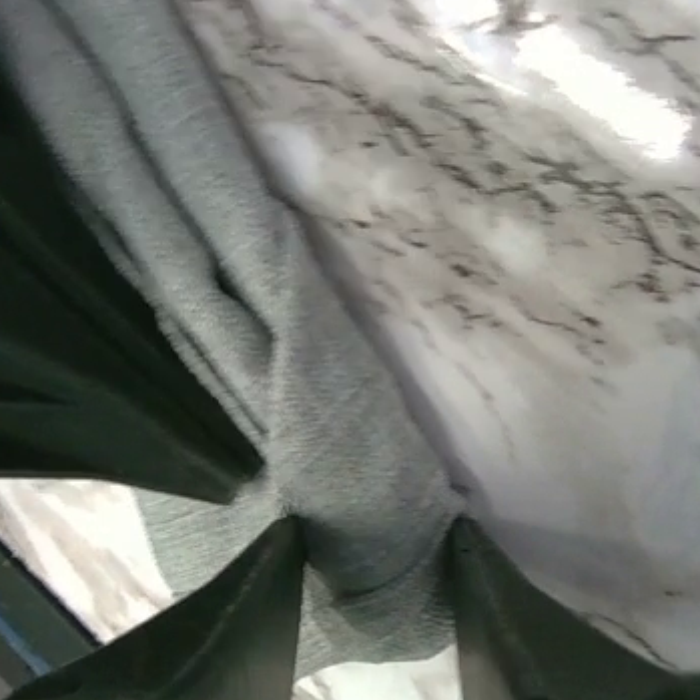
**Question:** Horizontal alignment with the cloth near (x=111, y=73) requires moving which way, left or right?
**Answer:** left

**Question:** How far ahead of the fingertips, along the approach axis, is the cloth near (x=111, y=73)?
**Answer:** 4.8 centimeters

